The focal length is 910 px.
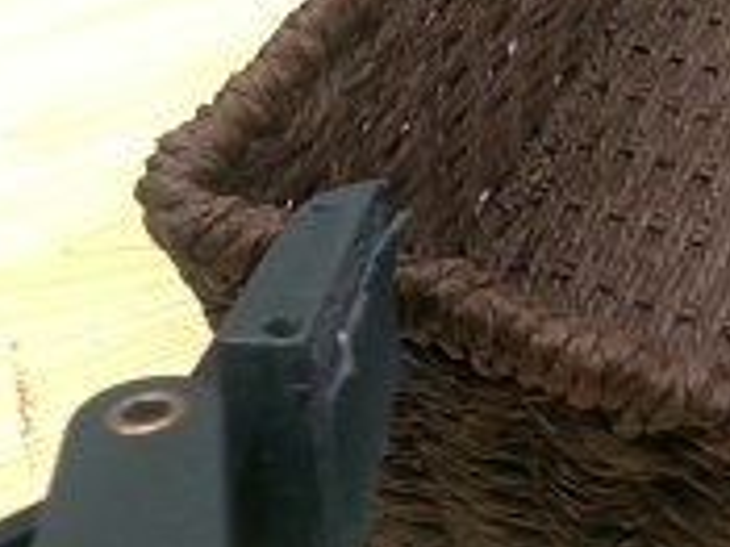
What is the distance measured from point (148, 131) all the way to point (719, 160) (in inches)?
7.08

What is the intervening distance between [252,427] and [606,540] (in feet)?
0.280

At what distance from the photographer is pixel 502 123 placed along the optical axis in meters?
0.249

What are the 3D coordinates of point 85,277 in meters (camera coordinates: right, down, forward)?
(-0.077, 0.000, 0.270)

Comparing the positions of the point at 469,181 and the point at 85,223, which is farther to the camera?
the point at 85,223

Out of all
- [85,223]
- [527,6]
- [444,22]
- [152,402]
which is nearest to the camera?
[152,402]

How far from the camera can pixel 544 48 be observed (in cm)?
25.6

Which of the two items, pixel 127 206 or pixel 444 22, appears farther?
pixel 127 206

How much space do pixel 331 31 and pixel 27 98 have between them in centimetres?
17.8

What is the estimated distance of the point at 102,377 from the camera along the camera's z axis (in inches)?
9.89

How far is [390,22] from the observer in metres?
0.185

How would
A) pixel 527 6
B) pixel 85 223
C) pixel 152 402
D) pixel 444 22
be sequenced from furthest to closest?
1. pixel 85 223
2. pixel 527 6
3. pixel 444 22
4. pixel 152 402

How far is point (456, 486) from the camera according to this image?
15.9 cm

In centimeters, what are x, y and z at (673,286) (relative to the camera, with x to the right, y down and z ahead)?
(8.3, 0.4, 23.6)

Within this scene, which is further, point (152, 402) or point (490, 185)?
point (490, 185)

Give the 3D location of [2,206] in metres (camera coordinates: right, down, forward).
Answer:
(-0.107, -0.021, 0.289)

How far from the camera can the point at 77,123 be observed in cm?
30.6

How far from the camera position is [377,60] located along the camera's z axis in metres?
0.185

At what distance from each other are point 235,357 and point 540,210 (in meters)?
0.193

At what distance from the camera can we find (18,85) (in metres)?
0.319

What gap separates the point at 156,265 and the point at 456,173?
92 millimetres

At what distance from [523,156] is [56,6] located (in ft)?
0.612

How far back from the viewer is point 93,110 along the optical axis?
309 mm
